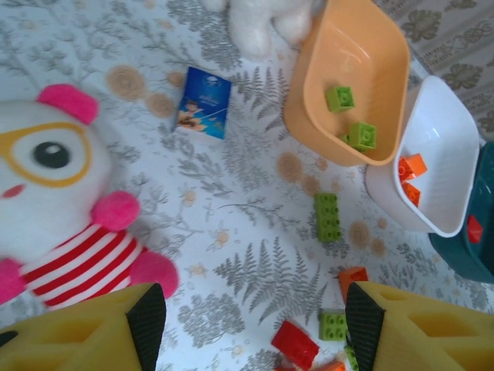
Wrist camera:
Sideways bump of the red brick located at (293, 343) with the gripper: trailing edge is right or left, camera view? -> left
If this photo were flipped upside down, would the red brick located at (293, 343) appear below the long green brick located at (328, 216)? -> no
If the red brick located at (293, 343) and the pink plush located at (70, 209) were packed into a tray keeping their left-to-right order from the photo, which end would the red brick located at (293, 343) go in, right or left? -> right
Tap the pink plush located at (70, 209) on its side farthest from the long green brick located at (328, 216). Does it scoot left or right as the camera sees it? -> right
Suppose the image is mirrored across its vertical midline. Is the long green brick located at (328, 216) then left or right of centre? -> left
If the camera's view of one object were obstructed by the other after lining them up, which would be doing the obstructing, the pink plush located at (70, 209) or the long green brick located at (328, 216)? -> the pink plush
